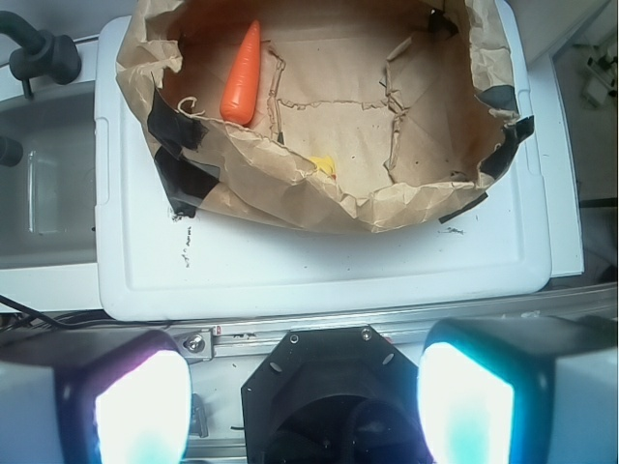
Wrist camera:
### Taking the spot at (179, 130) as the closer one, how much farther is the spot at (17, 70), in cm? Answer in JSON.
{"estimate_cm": 8.2}

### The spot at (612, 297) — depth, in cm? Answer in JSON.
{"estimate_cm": 27.1}

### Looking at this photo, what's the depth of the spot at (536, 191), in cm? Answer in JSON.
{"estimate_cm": 27.8}

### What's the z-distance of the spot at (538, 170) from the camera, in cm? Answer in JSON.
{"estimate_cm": 28.0}

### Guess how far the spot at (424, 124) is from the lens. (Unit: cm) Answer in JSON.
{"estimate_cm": 28.3}

